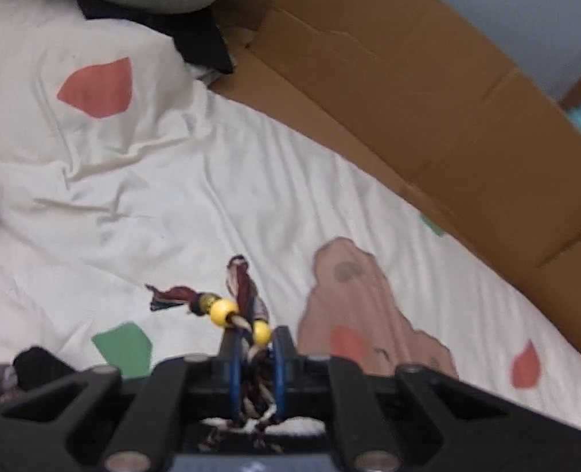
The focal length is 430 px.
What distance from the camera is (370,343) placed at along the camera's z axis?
369 millimetres

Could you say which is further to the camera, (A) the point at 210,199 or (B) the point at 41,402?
(A) the point at 210,199

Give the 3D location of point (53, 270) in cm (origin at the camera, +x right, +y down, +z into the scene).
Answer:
(-17.6, 2.6, 28.1)

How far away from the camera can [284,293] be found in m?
0.359

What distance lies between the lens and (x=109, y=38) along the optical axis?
0.344 m

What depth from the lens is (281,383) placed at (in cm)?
9.9

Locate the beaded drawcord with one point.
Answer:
(234, 313)

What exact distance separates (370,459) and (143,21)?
442 mm

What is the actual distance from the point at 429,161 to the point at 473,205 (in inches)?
3.26

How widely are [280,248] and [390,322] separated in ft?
0.409

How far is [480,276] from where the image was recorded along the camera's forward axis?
49.5 cm

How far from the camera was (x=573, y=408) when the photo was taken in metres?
0.445

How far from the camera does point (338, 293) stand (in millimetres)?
384

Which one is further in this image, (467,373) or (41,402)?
(467,373)

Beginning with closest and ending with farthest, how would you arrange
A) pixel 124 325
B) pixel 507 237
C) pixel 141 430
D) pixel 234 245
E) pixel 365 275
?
1. pixel 141 430
2. pixel 124 325
3. pixel 234 245
4. pixel 365 275
5. pixel 507 237

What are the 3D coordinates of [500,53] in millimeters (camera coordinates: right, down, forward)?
(242, -205, 407)

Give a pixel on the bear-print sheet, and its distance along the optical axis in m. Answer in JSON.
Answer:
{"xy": [166, 178], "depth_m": 0.362}

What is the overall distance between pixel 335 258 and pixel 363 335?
0.259 feet

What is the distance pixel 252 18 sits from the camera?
1.775 feet
